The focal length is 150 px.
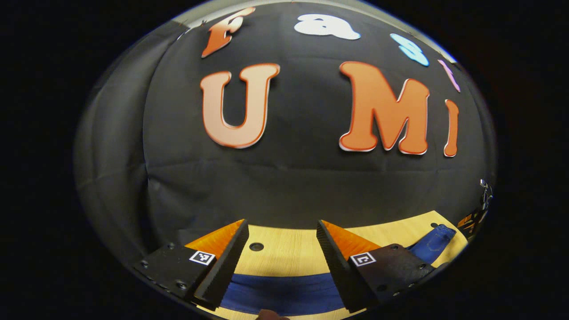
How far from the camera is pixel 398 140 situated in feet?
1.093

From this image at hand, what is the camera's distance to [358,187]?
427 millimetres

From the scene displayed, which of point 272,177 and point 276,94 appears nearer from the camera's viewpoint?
point 276,94

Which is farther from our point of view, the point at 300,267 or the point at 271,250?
the point at 271,250

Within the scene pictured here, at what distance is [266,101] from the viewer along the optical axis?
375 millimetres

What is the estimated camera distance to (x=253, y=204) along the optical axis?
526 mm

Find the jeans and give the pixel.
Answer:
(280, 291)

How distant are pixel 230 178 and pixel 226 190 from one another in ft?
0.214

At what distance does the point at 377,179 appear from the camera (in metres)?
0.404

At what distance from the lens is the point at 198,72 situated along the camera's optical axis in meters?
0.374

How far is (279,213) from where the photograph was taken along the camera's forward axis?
525 mm

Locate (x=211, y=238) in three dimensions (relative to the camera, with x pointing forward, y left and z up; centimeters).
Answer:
(9.4, 6.2, -7.4)

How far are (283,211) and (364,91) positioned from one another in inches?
21.11

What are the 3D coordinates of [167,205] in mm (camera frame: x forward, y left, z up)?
(479, 553, -230)

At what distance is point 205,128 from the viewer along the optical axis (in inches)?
17.89

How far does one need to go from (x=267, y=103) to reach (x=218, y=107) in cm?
18.8

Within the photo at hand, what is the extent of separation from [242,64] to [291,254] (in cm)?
75.7
